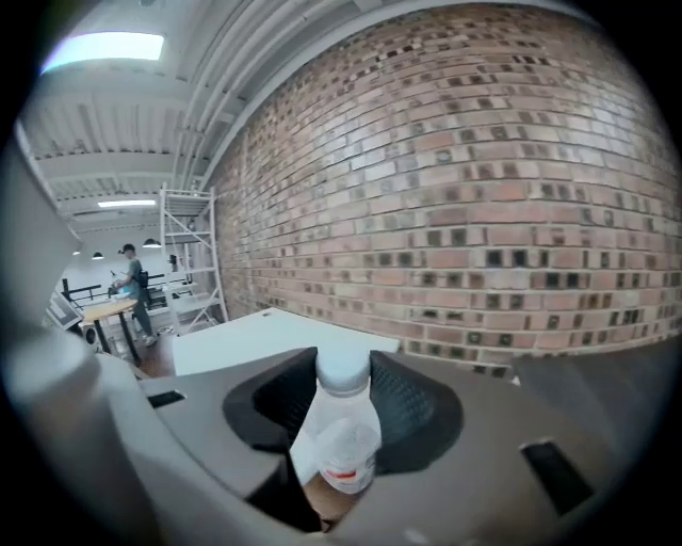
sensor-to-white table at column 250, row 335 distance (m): 0.621
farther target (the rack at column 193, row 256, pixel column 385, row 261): rack at column 193, row 256
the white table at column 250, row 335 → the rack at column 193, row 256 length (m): 3.135
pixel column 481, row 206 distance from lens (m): 0.341
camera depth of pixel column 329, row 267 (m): 0.671
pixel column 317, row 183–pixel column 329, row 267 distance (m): 0.371
